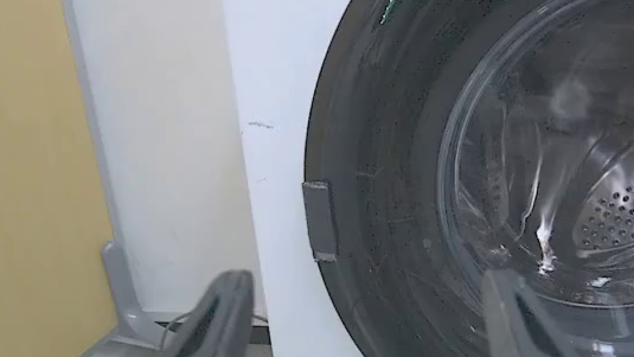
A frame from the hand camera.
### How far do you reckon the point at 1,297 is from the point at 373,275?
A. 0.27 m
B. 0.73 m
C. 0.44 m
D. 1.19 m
B. 0.73 m

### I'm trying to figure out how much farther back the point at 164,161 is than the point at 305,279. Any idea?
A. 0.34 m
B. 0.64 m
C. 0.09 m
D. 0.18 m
B. 0.64 m

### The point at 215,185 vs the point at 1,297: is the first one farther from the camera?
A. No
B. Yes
B. Yes

